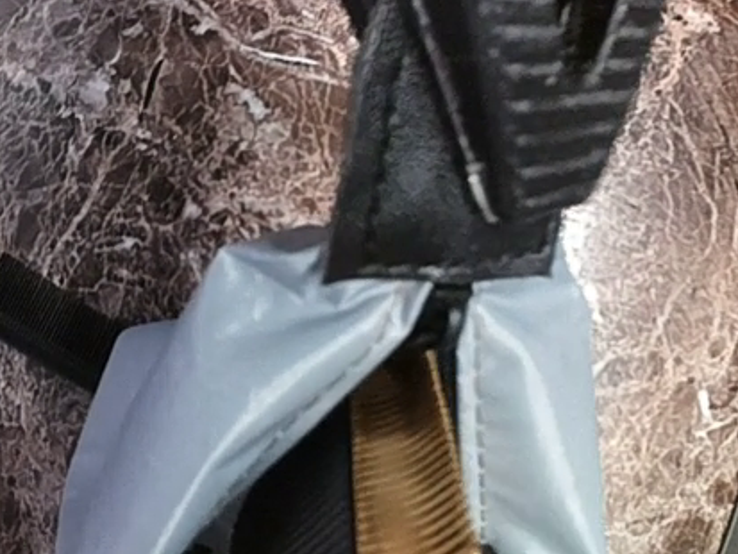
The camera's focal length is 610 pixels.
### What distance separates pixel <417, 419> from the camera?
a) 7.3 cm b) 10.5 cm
a)

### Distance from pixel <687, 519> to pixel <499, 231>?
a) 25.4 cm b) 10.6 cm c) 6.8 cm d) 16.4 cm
d)

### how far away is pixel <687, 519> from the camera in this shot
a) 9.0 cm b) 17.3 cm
b)

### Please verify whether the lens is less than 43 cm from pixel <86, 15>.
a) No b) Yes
b)

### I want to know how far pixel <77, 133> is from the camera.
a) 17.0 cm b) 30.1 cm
a)

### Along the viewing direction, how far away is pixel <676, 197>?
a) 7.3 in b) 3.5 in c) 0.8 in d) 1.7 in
a)

